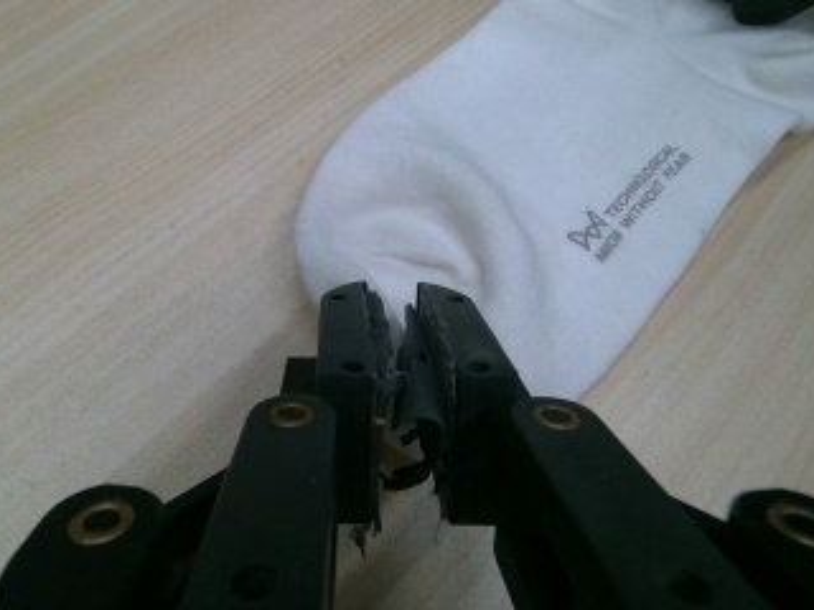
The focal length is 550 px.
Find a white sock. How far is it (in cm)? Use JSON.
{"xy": [530, 181], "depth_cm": 13.3}
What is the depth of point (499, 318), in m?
0.10
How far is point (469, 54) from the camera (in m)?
0.15
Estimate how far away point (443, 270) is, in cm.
10.8
